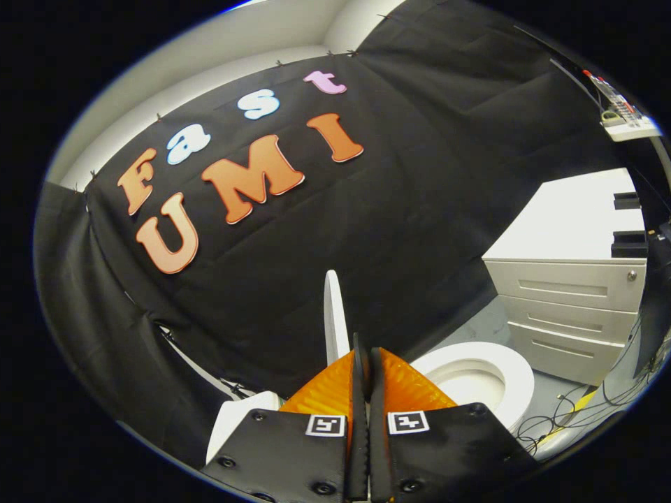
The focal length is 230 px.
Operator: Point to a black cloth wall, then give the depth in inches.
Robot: column 414, row 195, 45.5 in
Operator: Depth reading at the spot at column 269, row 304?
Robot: The camera sees the spot at column 269, row 304 at a depth of 41.3 in.
